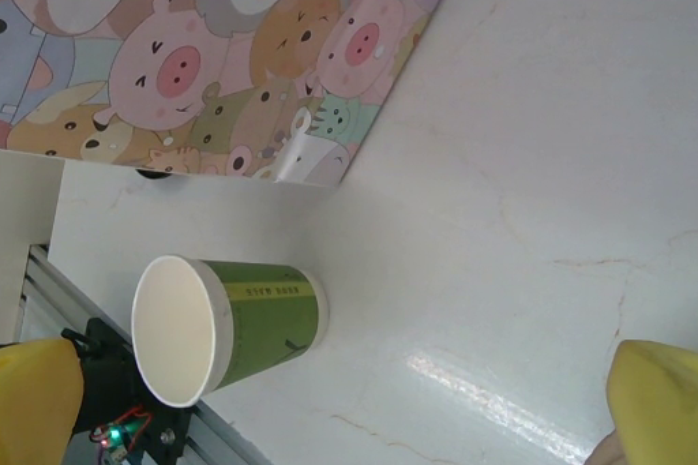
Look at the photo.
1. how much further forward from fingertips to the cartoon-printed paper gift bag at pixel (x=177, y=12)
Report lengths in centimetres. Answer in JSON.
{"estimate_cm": 16.5}
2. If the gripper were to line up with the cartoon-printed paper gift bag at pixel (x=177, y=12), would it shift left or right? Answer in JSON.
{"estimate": "left"}
